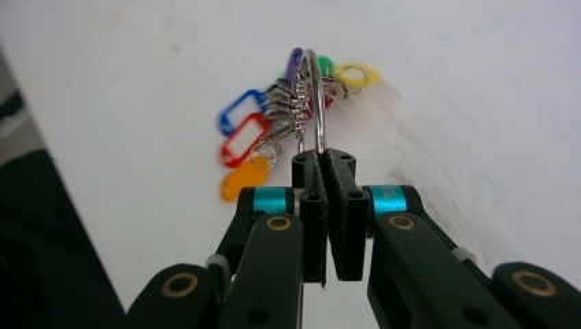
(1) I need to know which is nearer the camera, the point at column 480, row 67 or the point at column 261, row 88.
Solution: point at column 480, row 67
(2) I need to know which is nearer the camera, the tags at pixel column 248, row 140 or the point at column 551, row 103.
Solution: point at column 551, row 103
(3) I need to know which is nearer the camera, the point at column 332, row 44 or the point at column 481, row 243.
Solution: point at column 481, row 243
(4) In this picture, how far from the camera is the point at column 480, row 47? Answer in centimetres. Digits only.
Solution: 18.6
